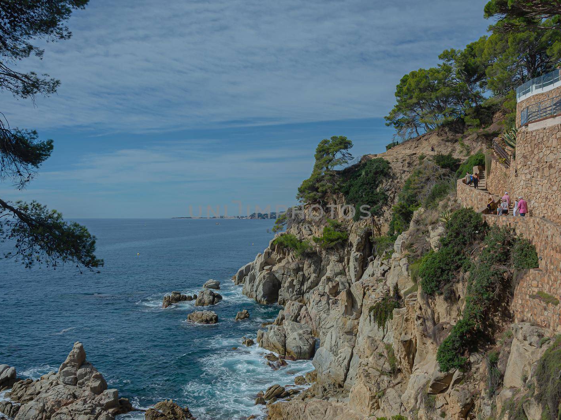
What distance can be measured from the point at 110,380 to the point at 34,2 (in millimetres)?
23810

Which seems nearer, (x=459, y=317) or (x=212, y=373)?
(x=459, y=317)

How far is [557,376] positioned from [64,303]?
4930cm

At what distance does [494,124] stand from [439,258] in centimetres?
3081

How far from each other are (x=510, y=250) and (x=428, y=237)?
6.99m

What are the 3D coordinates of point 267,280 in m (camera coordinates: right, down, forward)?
(-1.49, 8.35, 46.31)

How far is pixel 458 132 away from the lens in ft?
155

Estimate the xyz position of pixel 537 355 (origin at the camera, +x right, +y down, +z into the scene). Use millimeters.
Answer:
(7844, 4447, 11973)

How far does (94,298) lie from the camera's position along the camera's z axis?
48518 mm

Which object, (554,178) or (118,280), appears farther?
(118,280)

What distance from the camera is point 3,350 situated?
102ft

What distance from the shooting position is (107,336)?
34834mm

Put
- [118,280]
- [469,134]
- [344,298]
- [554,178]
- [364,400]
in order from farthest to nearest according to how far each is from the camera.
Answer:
1. [118,280]
2. [469,134]
3. [344,298]
4. [364,400]
5. [554,178]

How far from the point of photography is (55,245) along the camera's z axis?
33.7 ft

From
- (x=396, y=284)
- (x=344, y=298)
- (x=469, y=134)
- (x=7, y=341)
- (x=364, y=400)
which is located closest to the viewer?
(x=364, y=400)

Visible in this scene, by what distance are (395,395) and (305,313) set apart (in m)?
17.7

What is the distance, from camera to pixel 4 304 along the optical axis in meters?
44.8

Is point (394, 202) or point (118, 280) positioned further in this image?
point (118, 280)

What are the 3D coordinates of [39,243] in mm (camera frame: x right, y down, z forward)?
(-6275, 864, 10174)

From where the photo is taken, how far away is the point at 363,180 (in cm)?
4874

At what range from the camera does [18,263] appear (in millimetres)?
78943

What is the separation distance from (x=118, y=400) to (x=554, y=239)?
23013 millimetres

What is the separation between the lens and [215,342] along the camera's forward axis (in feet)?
109
